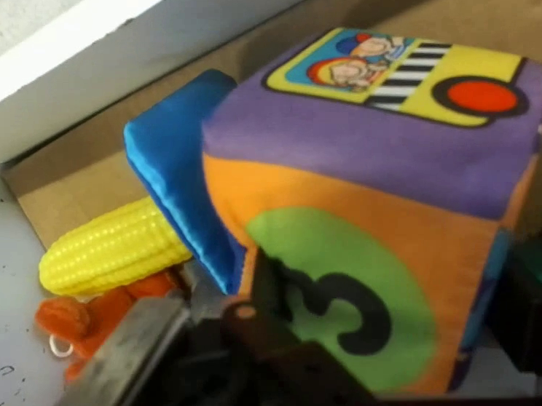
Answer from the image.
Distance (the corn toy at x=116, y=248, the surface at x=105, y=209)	1.5 in
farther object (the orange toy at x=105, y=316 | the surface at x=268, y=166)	The orange toy at x=105, y=316
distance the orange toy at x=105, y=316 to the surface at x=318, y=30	5.9 in
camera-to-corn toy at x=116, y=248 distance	9.0 in
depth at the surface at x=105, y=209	10.3 in
